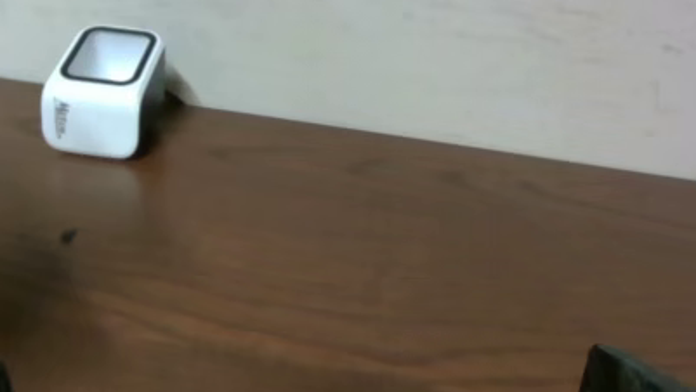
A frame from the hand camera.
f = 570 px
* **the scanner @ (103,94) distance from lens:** 45.8 cm
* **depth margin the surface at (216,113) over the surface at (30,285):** 26.8 cm
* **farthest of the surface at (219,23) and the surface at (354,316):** the surface at (219,23)
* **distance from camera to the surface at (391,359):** 33.2 cm
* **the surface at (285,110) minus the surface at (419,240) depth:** 16.5 cm
